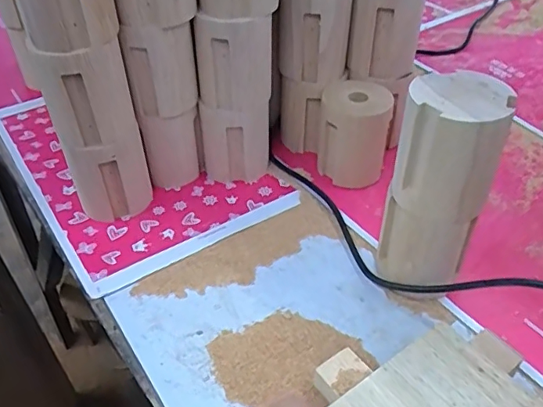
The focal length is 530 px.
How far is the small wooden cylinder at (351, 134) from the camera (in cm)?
61.4
